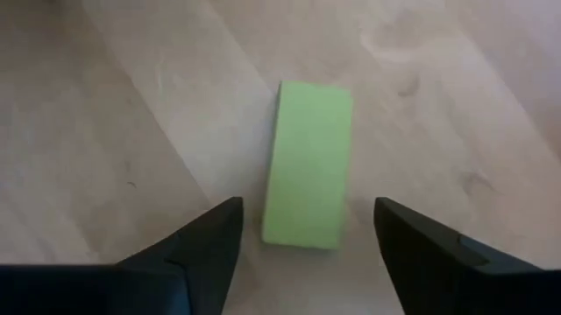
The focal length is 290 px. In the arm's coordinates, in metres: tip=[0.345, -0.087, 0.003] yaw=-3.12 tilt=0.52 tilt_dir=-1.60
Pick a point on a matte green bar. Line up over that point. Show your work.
Matte green bar: at (308, 223)
Going straight down, the gripper lands at: (309, 206)
Error right in the picture ≈ -0.001 m
Error up in the picture ≈ -0.006 m
Picture right, in the arm's axes = (cos(yaw), sin(yaw)) = (cos(-3.12), sin(-3.12)) = (-1.000, -0.022)
Picture up, in the arm's axes = (-sin(yaw), cos(yaw)) = (0.022, -1.000)
Move = error right × picture right + error up × picture up = -0.001 × (-1.000, -0.022) + (-0.006) × (0.022, -1.000) = (0.001, 0.006) m
Target = tip + move = (0.345, -0.087) + (0.001, 0.006) = (0.346, -0.081) m
Length of the move = √(0.001² + 0.006²) = 0.006 m
Already lined up (within 0.02 m)? 0.006 < 0.02, so yes
